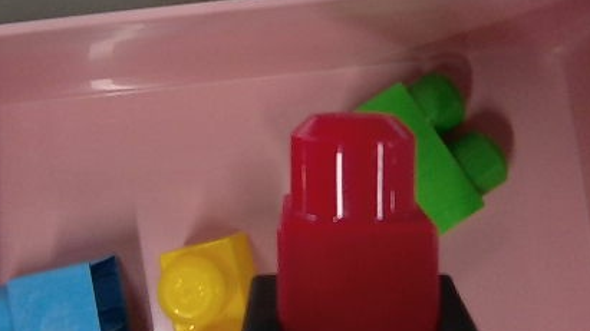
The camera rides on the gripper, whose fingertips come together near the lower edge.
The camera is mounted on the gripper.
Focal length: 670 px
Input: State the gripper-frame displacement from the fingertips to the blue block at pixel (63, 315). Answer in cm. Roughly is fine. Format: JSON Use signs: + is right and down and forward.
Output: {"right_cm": -11, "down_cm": 6, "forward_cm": 11}
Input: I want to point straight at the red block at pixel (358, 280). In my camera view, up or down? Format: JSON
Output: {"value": "up"}
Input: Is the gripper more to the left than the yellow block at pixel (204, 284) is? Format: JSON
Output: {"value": false}
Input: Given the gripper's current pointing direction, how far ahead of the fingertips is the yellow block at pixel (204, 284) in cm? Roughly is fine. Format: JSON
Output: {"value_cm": 10}
